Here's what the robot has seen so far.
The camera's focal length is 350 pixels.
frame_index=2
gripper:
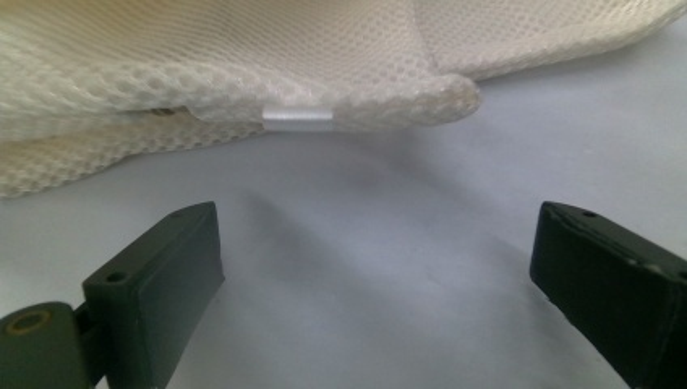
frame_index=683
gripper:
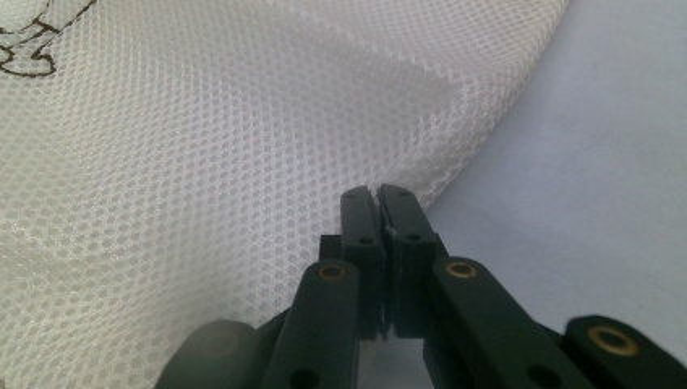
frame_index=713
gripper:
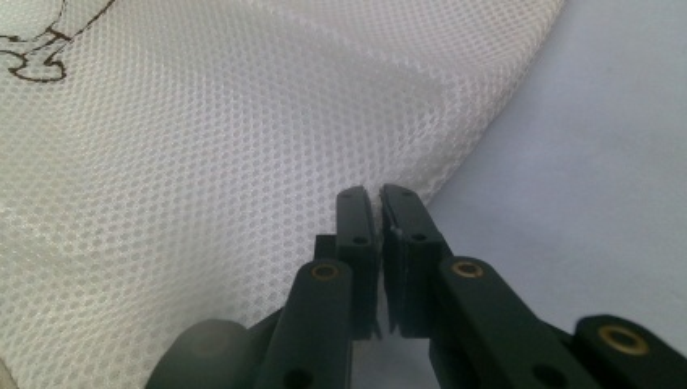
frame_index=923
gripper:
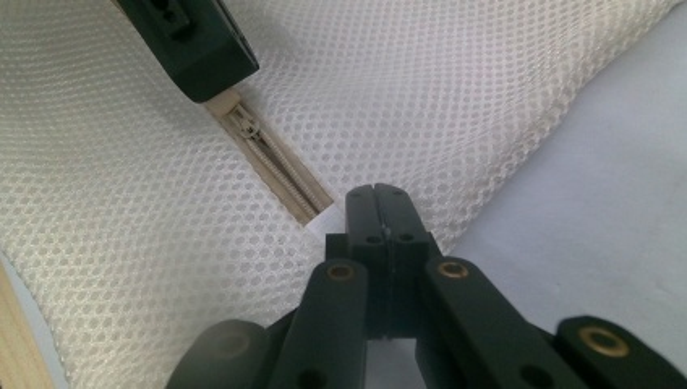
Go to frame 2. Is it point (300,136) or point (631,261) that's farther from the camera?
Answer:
Point (300,136) is further away.
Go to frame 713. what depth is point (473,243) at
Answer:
Roughly 12.0 cm from the viewpoint.
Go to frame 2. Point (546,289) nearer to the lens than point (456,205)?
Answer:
Yes.
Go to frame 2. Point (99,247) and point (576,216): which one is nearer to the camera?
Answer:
Point (576,216) is the nearer one.
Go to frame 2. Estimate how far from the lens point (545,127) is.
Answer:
Point (545,127) sits about 13.0 cm away.
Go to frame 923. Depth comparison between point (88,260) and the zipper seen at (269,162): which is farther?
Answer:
Probably the zipper seen at (269,162).
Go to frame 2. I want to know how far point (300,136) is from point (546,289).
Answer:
9.2 cm
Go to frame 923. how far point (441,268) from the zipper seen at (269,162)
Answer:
Somewhere around 7.6 cm.
